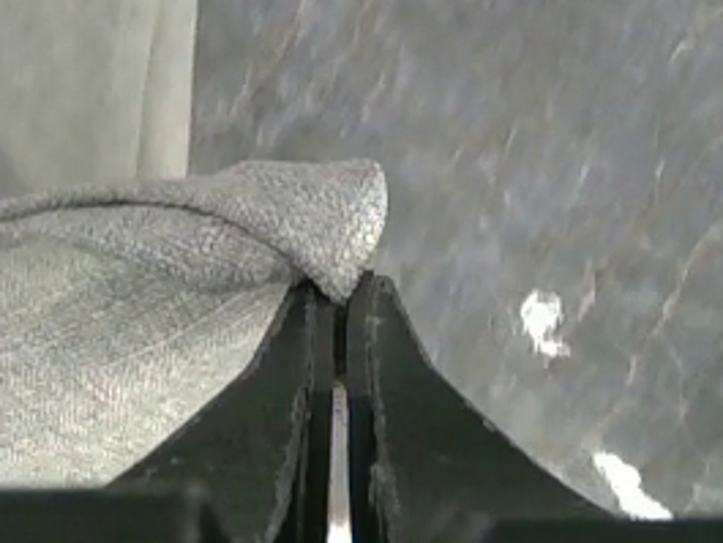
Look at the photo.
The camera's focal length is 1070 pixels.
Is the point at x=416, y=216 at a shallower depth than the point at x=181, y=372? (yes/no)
No.
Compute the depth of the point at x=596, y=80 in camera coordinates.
The camera sees the point at x=596, y=80 at a depth of 13.9 in.
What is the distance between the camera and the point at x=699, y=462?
Along the camera's viewing axis, the point at x=699, y=462 is 16.7 in out.
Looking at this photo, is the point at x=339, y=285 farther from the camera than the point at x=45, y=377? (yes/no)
No.
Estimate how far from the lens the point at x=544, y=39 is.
The distance from the camera to the point at x=544, y=39 is 13.3 in.
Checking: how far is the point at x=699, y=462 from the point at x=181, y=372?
In the real scene, the point at x=699, y=462 and the point at x=181, y=372 are separated by 12.0 in, point to point.
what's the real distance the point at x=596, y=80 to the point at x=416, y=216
Between the point at x=596, y=80 and the point at x=416, y=216, the distance is 3.3 in.
